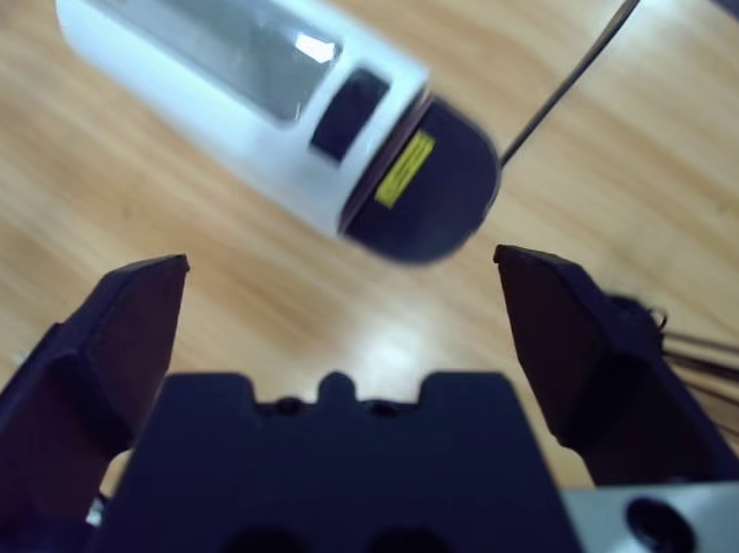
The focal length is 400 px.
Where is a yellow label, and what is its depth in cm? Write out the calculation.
Location: (406, 167)
Endpoints: (381, 202), (428, 135)
Size in pixels = √((428 − 381)² + (202 − 135)²) = 82 px
Real size ≈ 4.9 cm
Depth = focal length × real size ÷ size in pixels = 400 × 4.9 ÷ 82 = 23.9 cm
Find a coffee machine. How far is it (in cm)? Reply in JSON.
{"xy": [230, 67], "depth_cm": 19.7}
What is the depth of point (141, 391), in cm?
9.4
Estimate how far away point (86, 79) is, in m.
0.420
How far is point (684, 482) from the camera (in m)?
0.062
